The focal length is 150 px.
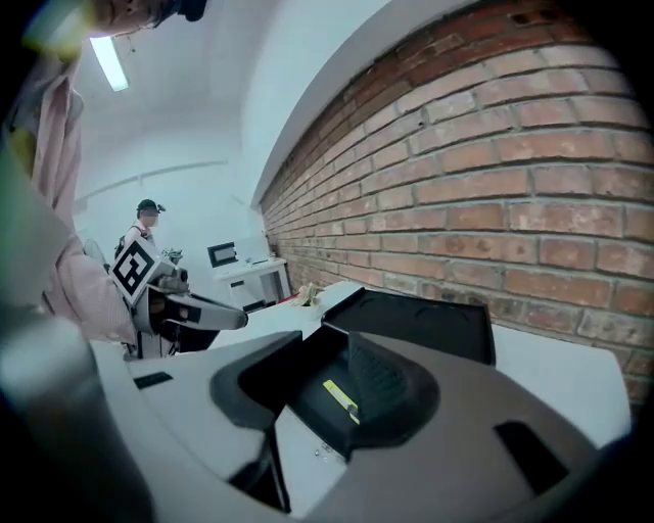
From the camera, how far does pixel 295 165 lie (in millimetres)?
810

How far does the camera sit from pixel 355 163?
45.2cm

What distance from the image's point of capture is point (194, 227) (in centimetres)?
152.3

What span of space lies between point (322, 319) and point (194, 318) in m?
0.19

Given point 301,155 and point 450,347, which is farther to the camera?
point 301,155

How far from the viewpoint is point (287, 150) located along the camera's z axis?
2.380ft

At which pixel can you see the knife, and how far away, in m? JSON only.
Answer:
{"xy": [340, 398], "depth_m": 0.164}

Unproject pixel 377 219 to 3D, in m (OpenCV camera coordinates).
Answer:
(0.147, -0.115, 0.434)

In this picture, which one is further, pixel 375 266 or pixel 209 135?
pixel 209 135

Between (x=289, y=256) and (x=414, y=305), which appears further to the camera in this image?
(x=289, y=256)

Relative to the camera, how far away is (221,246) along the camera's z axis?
144.7 cm

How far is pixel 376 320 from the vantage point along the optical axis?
230 mm

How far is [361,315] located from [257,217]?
2045mm

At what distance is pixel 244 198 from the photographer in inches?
71.55

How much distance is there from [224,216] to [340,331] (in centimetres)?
210.9

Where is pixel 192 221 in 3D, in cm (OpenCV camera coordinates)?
(-166.8, -45.6, 150.5)

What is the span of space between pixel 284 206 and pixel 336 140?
2.337 ft

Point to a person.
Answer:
(148, 219)

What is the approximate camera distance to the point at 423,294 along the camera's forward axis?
0.35m
